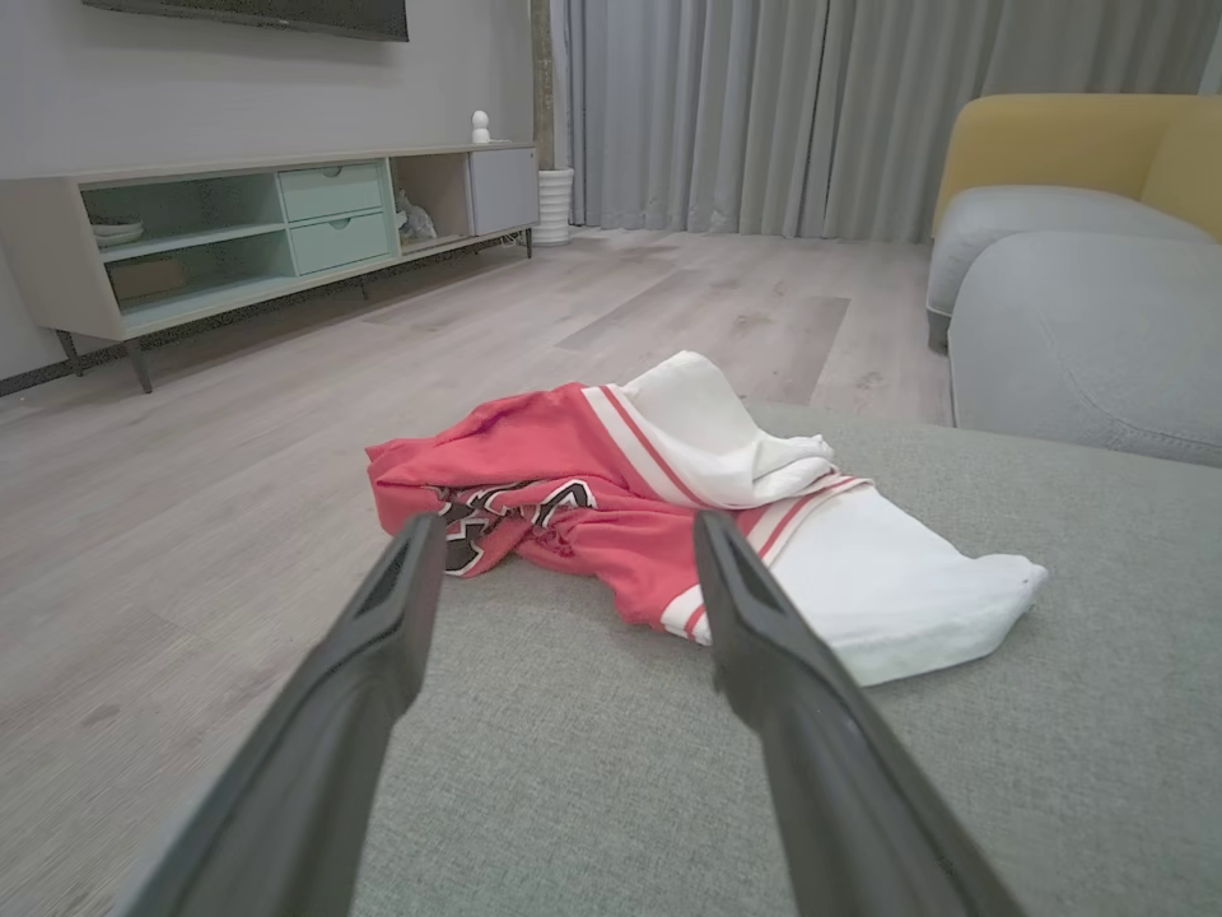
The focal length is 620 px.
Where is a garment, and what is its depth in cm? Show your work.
Pixel: (575, 469)
Opposite edges: (450, 429), (1034, 592)
Span in the image = √((1034 − 450)² + (592 − 429)²) = 606 px
Real span ≈ 26.9 cm
Distance from the camera = focal length × real span / span in the image = 620 × 26.9 / 606 = 27.5 cm
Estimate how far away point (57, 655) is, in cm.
76.8
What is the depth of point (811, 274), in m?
2.591
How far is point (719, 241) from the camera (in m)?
3.342
